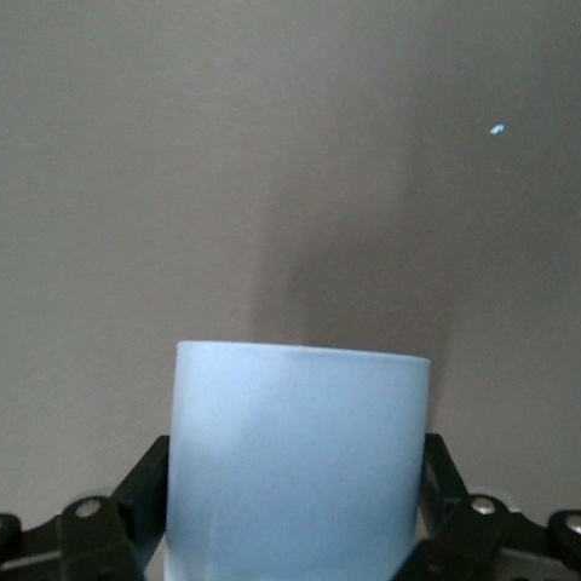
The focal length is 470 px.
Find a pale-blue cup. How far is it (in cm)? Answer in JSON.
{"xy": [298, 441], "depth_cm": 10.5}
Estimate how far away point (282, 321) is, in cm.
24.4
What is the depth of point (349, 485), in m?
0.107
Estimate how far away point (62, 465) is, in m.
0.239
